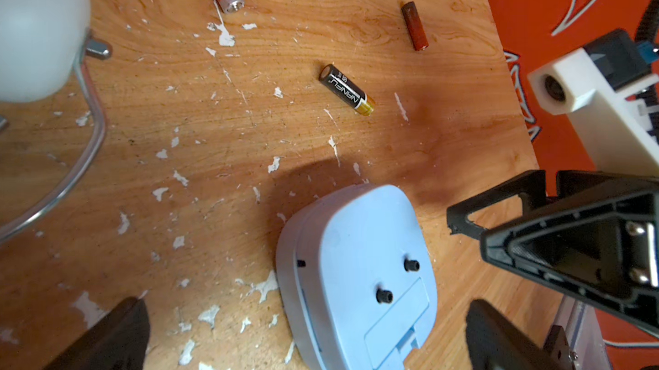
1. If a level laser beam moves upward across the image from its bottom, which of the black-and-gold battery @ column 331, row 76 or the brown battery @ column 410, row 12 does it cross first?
the black-and-gold battery
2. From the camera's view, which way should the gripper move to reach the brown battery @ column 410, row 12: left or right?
right
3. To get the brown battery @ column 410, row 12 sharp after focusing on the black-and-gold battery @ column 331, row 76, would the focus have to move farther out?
yes
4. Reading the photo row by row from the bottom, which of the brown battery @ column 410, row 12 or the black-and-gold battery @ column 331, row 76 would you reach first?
the black-and-gold battery
